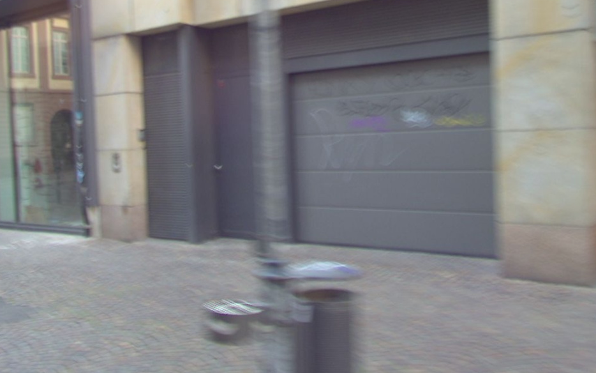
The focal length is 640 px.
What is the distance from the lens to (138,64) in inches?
382

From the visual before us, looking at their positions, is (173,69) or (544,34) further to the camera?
(173,69)

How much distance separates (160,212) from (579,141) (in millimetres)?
6082

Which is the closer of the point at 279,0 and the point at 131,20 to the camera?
the point at 279,0

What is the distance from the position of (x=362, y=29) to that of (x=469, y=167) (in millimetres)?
2100

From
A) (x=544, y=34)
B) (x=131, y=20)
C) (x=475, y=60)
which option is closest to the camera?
(x=544, y=34)

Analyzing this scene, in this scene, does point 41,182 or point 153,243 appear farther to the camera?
point 41,182

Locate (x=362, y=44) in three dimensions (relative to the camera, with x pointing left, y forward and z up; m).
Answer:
(-0.80, 7.88, 1.72)

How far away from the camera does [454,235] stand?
7552mm

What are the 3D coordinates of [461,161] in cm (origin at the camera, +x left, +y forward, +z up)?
(-189, 746, 29)

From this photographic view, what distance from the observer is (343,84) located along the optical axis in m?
8.29

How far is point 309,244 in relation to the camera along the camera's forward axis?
8751 millimetres

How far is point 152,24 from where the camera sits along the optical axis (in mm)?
9071

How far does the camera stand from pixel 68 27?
10.8 meters

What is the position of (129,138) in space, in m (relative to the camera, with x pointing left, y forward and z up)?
(2.58, 9.63, 0.71)

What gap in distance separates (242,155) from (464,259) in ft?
11.5

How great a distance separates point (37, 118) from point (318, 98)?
634cm

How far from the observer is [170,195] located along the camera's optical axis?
960cm

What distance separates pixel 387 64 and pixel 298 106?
1.43 m

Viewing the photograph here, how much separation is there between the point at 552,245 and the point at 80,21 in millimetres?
7489

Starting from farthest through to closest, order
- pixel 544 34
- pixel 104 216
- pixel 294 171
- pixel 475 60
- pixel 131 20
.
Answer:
pixel 104 216 > pixel 131 20 > pixel 294 171 > pixel 475 60 > pixel 544 34

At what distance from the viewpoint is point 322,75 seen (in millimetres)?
8403

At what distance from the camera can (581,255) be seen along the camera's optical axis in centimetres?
607
